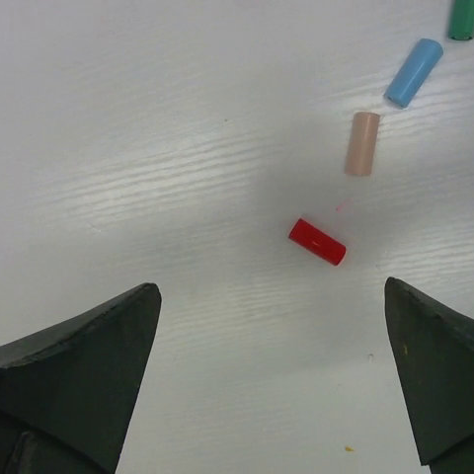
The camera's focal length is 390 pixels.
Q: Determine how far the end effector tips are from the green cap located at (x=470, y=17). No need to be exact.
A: about 15 centimetres
